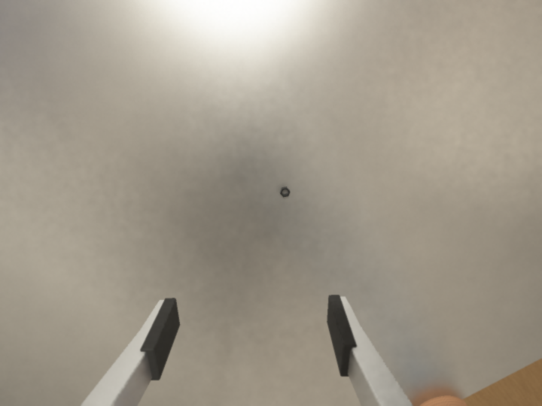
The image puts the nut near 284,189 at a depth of 32 cm.
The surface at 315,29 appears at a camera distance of 27 cm.
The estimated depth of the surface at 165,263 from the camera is 35 cm.
